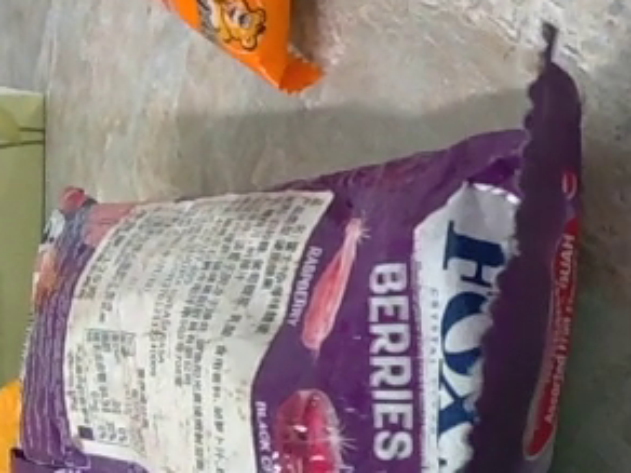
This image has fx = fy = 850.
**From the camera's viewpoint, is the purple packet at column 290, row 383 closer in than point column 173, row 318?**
yes

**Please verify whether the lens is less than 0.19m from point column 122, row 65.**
no

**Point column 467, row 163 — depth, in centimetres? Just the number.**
9.5

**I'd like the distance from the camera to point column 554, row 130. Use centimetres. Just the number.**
9.3

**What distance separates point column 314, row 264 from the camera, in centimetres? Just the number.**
11.0

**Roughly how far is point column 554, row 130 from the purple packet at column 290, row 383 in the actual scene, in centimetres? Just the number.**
4.5

